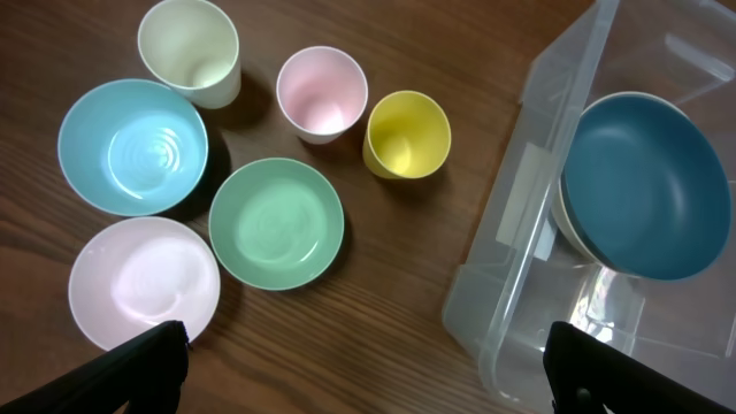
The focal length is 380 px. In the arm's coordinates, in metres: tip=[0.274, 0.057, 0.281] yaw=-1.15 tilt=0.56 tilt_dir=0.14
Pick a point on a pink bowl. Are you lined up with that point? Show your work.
Pink bowl: at (144, 281)
Where the gripper would land: (318, 265)
Gap right in the image ≈ -0.163 m
Gap up in the image ≈ -0.017 m
Image right, in the arm's axes = (cos(yaw), sin(yaw)) = (cos(-1.15), sin(-1.15)) = (0.408, -0.913)
Image up, in the arm's axes = (-sin(yaw), cos(yaw)) = (0.913, 0.408)
Move = gap right × image right + gap up × image up = -0.163 × (0.408, -0.913) + (-0.017) × (0.913, 0.408) = (-0.082, 0.142) m
Goal = tip + move = (0.274, 0.057) + (-0.082, 0.142) = (0.192, 0.199) m
Length of the move = √((-0.082)² + 0.142²) = 0.164 m
Lined up (within 0.02 m)? 0.164 ≥ 0.02, so no
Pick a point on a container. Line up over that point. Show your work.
Container: at (652, 46)
Where the gripper would land: (318, 265)
Gap right in the image ≈ 0.329 m
Gap up in the image ≈ 0.224 m
Image right, in the arm's axes = (cos(yaw), sin(yaw)) = (cos(-1.15), sin(-1.15)) = (0.408, -0.913)
Image up, in the arm's axes = (-sin(yaw), cos(yaw)) = (0.913, 0.408)
Move = gap right × image right + gap up × image up = 0.329 × (0.408, -0.913) + 0.224 × (0.913, 0.408) = (0.339, -0.209) m
Goal = tip + move = (0.274, 0.057) + (0.339, -0.209) = (0.613, -0.152) m
Length of the move = √(0.339² + (-0.209)²) = 0.398 m
Already lined up (within 0.02 m)? 0.398 ≥ 0.02, so no
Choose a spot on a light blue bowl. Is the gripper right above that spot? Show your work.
Light blue bowl: at (131, 133)
Where the gripper would land: (318, 265)
Gap right in the image ≈ -0.181 m
Gap up in the image ≈ 0.124 m
Image right, in the arm's axes = (cos(yaw), sin(yaw)) = (cos(-1.15), sin(-1.15)) = (0.408, -0.913)
Image up, in the arm's axes = (-sin(yaw), cos(yaw)) = (0.913, 0.408)
Move = gap right × image right + gap up × image up = -0.181 × (0.408, -0.913) + 0.124 × (0.913, 0.408) = (0.039, 0.216) m
Goal = tip + move = (0.274, 0.057) + (0.039, 0.216) = (0.313, 0.273) m
Length of the move = √(0.039² + 0.216²) = 0.219 m
Lined up (within 0.02 m)? 0.219 ≥ 0.02, so no
